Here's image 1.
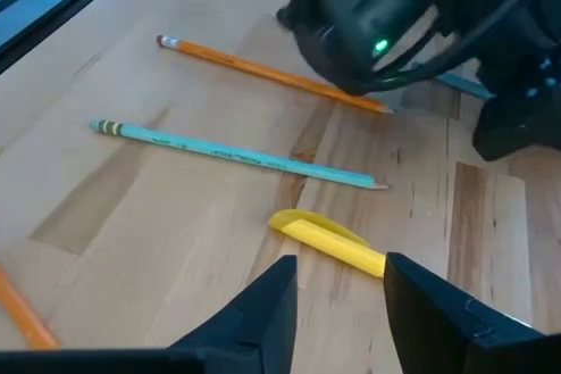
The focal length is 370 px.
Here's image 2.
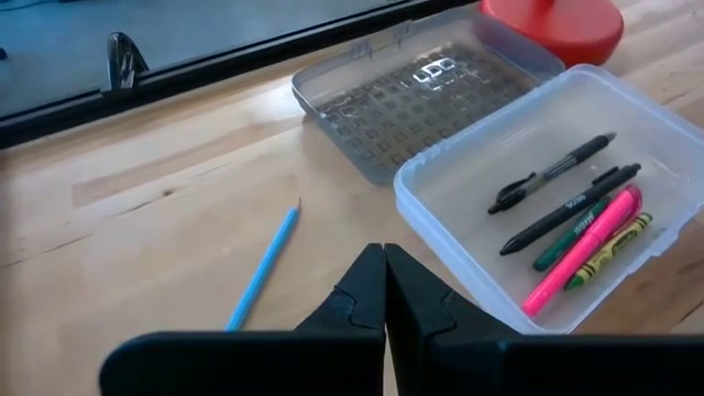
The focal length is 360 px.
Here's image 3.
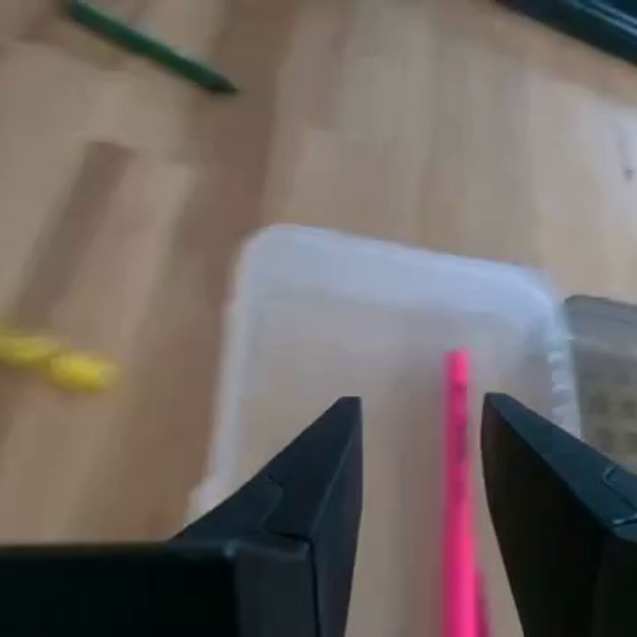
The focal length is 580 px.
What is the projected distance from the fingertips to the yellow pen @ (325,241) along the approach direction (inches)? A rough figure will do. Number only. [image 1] 3
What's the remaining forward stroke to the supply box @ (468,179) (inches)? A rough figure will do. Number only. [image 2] 7
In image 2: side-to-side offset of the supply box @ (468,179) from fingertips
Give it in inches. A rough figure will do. 3 right
